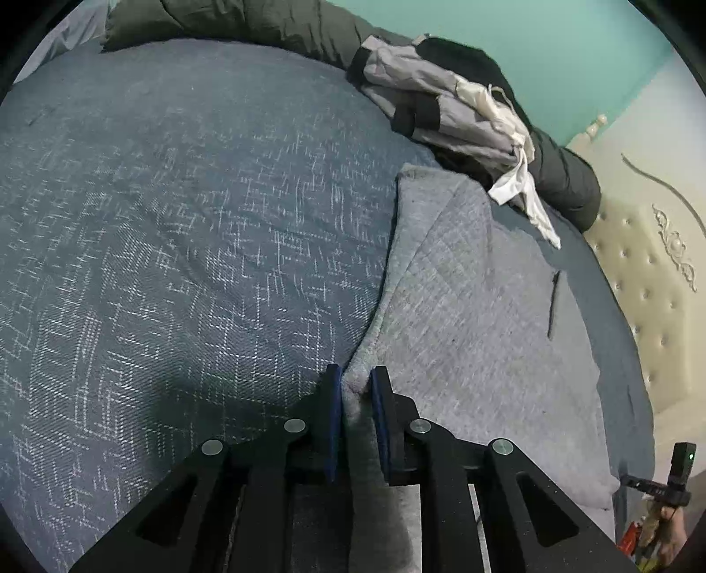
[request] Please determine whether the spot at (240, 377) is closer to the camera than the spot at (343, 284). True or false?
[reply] true
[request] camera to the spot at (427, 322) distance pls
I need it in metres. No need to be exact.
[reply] roughly 0.16 meters
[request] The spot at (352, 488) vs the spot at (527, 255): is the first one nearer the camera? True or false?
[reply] true
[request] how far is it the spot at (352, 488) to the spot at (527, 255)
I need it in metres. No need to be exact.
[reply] roughly 0.38 meters
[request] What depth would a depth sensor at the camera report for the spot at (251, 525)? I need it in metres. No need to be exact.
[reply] roughly 0.04 meters
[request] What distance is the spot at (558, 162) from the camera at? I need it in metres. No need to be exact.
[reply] roughly 0.67 meters
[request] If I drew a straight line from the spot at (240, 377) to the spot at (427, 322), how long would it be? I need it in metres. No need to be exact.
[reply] roughly 0.11 meters
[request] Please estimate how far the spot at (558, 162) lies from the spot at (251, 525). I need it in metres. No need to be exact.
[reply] roughly 1.11 meters
